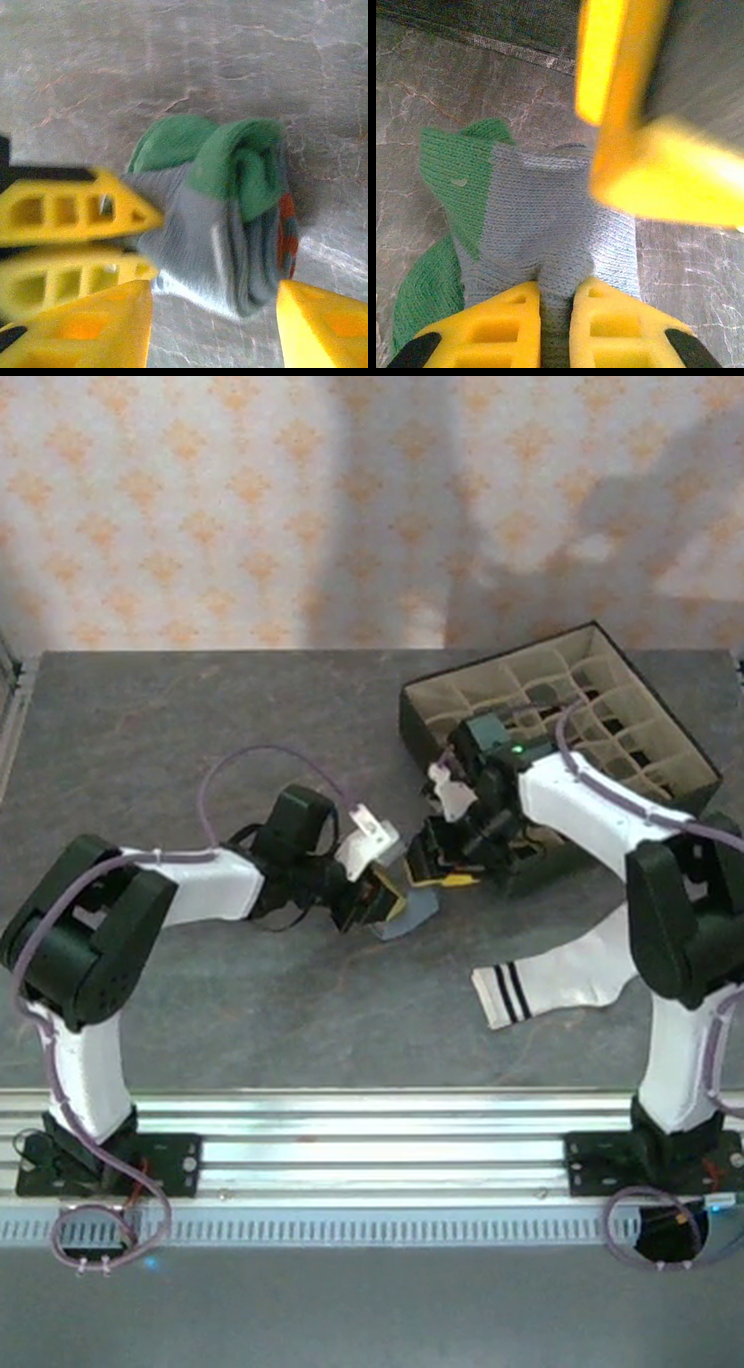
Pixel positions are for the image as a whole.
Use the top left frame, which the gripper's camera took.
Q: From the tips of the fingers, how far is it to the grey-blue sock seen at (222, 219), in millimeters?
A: about 24mm
